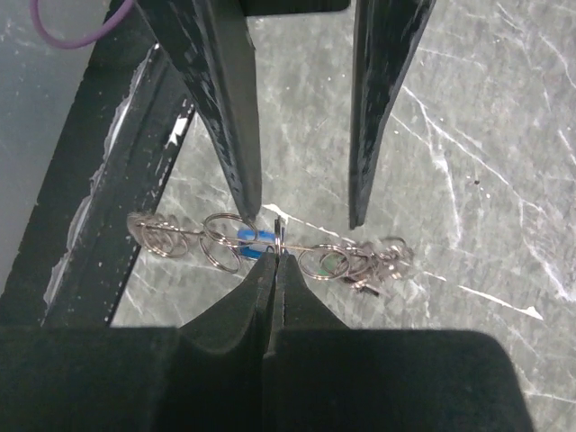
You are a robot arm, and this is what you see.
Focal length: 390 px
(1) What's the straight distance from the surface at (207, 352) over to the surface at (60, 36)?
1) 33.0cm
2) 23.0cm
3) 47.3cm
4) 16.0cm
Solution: 3
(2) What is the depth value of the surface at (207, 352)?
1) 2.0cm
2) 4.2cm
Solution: 2
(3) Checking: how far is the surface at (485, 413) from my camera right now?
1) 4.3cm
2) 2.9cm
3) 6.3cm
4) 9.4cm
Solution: 2
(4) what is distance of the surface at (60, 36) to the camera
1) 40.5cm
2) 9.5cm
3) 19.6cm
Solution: 1
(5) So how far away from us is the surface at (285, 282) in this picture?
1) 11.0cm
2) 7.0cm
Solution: 1
